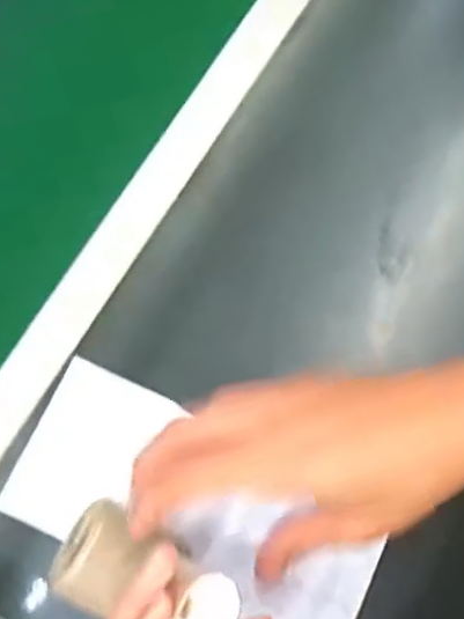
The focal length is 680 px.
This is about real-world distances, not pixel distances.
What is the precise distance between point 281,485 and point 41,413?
22.0cm

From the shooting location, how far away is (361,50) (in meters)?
0.500

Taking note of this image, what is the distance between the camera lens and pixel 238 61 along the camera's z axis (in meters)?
0.492

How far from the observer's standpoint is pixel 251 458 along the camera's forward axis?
0.274 m

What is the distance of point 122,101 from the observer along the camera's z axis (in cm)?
51.8

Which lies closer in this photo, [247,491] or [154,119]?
[247,491]

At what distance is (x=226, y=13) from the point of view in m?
0.517

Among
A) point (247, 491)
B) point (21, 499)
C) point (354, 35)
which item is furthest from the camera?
point (354, 35)

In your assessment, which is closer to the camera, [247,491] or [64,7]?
[247,491]

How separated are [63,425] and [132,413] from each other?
0.044m

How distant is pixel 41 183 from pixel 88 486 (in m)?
0.228

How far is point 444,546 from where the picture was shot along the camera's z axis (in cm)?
39.4

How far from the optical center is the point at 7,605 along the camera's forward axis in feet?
1.346

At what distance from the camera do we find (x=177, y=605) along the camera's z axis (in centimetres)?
25.1

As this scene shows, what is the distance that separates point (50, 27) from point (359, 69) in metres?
0.220

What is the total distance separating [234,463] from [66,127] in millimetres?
331

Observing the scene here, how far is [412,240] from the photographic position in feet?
1.643

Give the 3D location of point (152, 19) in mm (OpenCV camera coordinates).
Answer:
(-56, -210, 511)

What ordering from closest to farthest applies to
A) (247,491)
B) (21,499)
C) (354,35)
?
1. (247,491)
2. (21,499)
3. (354,35)

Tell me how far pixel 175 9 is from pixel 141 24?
0.027 metres

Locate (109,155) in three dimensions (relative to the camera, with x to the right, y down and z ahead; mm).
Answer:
(-89, -113, 521)

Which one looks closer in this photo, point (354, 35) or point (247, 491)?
point (247, 491)

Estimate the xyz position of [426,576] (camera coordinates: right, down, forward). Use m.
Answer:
(0.117, 0.160, 0.391)
